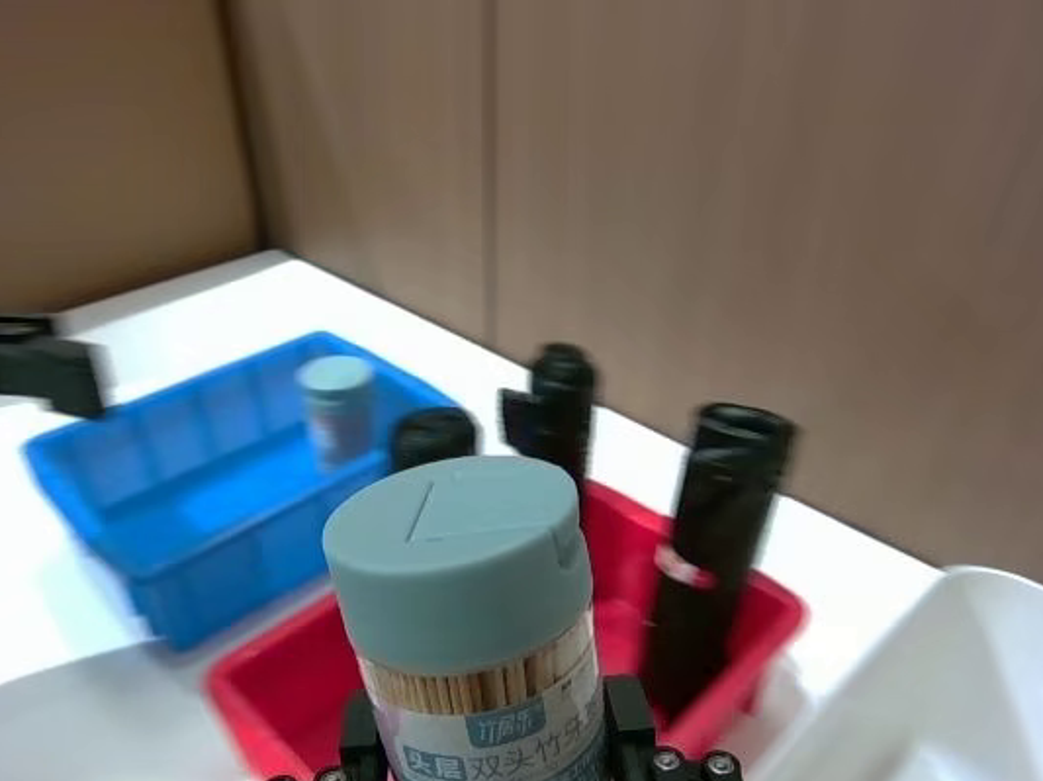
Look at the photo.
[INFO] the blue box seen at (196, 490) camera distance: 565 mm
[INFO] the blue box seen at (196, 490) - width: 239 mm
